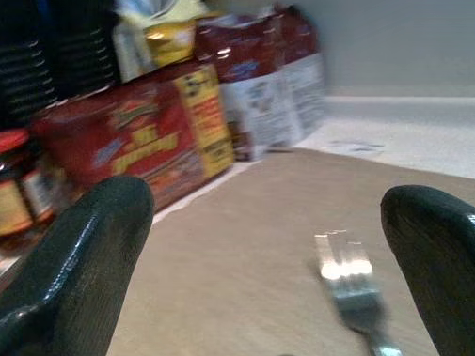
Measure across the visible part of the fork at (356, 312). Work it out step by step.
Real span ≈ 2.7 cm
Opposite edges: (340, 318), (383, 304)
Span in pixels = √((383 − 340)² + (318 − 304)²) = 45 px
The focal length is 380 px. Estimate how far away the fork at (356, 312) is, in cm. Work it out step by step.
Distance = focal length × real span / span in pixels = 380 × 2.7 / 45 = 22.8 cm
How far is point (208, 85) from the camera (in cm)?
40.8
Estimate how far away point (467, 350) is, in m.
0.071
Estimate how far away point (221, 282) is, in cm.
26.5
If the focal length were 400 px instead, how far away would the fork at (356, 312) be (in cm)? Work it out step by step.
Distance = focal length × real span / span in pixels = 400 × 2.7 / 45 = 24.0 cm
